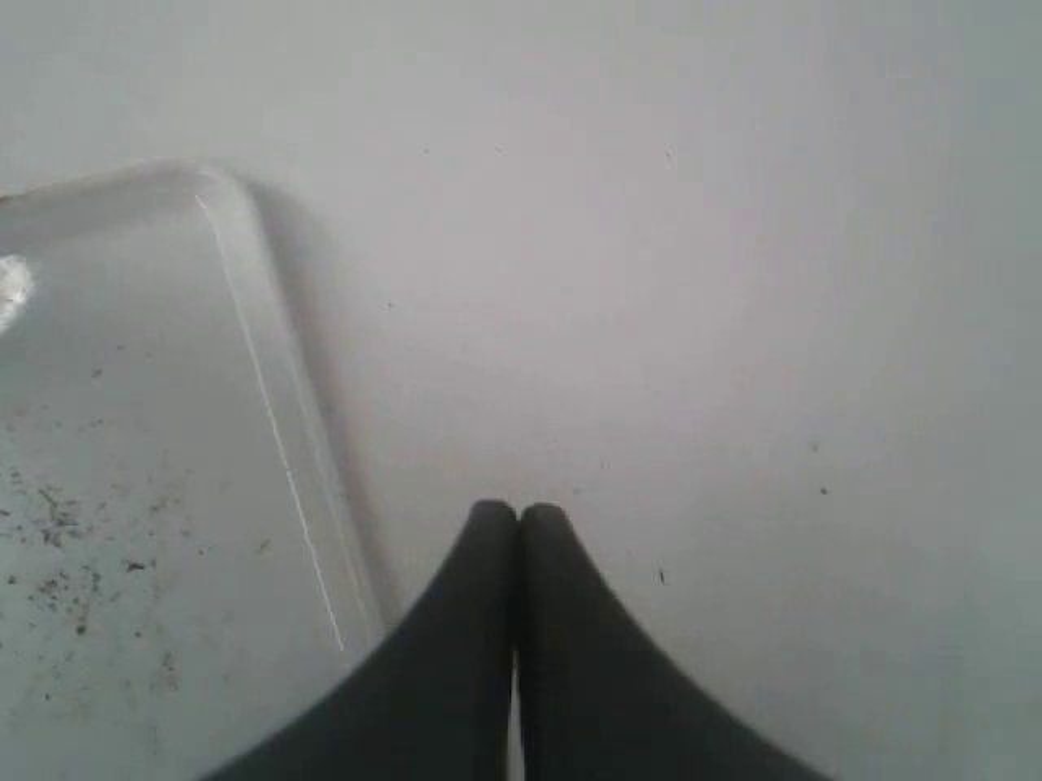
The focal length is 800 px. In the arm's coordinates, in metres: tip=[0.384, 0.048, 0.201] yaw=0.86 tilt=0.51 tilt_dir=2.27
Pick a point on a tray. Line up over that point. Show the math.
Tray: at (186, 597)
Where the gripper would land: (459, 510)
Offset right in the image ≈ -0.097 m
Offset up in the image ≈ -0.032 m
Image right, in the arm's axes = (cos(yaw), sin(yaw)) = (cos(0.86), sin(0.86)) = (0.652, 0.758)
Image up, in the arm's axes = (-sin(yaw), cos(yaw)) = (-0.758, 0.652)
Move = offset right × image right + offset up × image up = -0.097 × (0.652, 0.758) + (-0.032) × (-0.758, 0.652) = (-0.039, -0.094) m
New position = tip + move = (0.384, 0.048) + (-0.039, -0.094) = (0.345, -0.046) m
Length of the move = √((-0.039)² + (-0.094)²) = 0.102 m
Already lined up (within 0.02 m)? 0.102 ≥ 0.02, so no
